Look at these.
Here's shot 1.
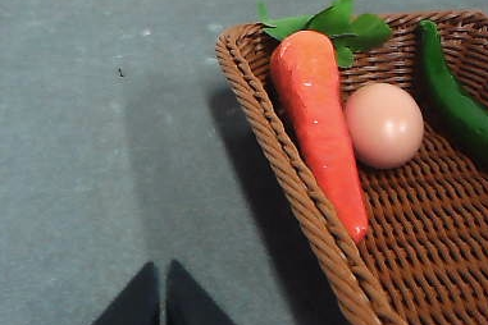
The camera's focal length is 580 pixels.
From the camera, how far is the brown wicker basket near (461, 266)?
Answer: 27.3 cm
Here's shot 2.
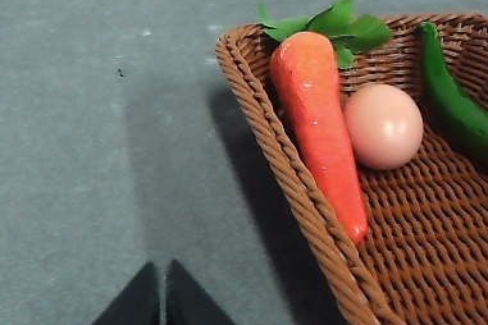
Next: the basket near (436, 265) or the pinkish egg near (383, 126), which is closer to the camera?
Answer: the basket
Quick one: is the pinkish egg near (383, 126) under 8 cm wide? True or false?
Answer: true
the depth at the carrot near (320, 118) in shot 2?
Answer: 31.8 cm
